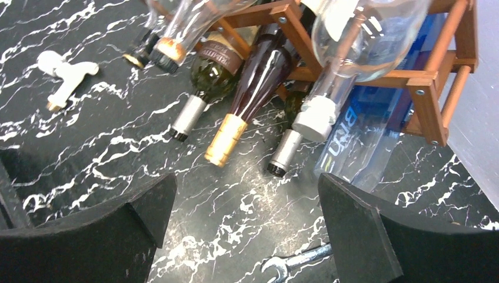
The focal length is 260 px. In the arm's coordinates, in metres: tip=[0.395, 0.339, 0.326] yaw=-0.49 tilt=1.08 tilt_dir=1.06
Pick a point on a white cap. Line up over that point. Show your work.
White cap: at (315, 123)
Where the gripper would land: (238, 191)
Gap right in the image ≈ 0.061 m
Gap up in the image ≈ 0.049 m
Image right, in the arm's axes = (cos(yaw), sin(yaw)) = (cos(-0.49), sin(-0.49)) = (0.882, -0.471)
Image up, in the arm's axes = (-sin(yaw), cos(yaw)) = (0.471, 0.882)
Move = gap right * image right + gap up * image up = 0.061 * (0.882, -0.471) + 0.049 * (0.471, 0.882) = (0.077, 0.014) m
Goal = tip + move = (0.395, 0.339) + (0.077, 0.014) = (0.472, 0.353) m
Distance to move = sqrt(0.077^2 + 0.014^2) = 0.078 m
Lined up before the move (within 0.02 m)? 0.078 >= 0.02, so no
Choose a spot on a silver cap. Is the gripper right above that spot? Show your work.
Silver cap: at (189, 115)
Where the gripper would land: (238, 191)
Gap right in the image ≈ -0.073 m
Gap up in the image ≈ 0.105 m
Image right, in the arm's axes = (cos(yaw), sin(yaw)) = (cos(-0.49), sin(-0.49)) = (0.882, -0.471)
Image up, in the arm's axes = (-sin(yaw), cos(yaw)) = (0.471, 0.882)
Move = gap right * image right + gap up * image up = -0.073 * (0.882, -0.471) + 0.105 * (0.471, 0.882) = (-0.015, 0.127) m
Goal = tip + move = (0.395, 0.339) + (-0.015, 0.127) = (0.380, 0.466) m
Distance to move = sqrt((-0.015)^2 + 0.127^2) = 0.128 m
Lined up (within 0.02 m)? 0.128 >= 0.02, so no
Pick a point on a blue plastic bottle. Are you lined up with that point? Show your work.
Blue plastic bottle: at (358, 135)
Where the gripper would land: (238, 191)
Gap right in the image ≈ 0.143 m
Gap up in the image ≈ 0.061 m
Image right, in the arm's axes = (cos(yaw), sin(yaw)) = (cos(-0.49), sin(-0.49)) = (0.882, -0.471)
Image up, in the arm's axes = (-sin(yaw), cos(yaw)) = (0.471, 0.882)
Move = gap right * image right + gap up * image up = 0.143 * (0.882, -0.471) + 0.061 * (0.471, 0.882) = (0.155, -0.014) m
Goal = tip + move = (0.395, 0.339) + (0.155, -0.014) = (0.550, 0.325) m
Distance to move = sqrt(0.155^2 + (-0.014)^2) = 0.156 m
Lined up (within 0.02 m)? 0.156 >= 0.02, so no
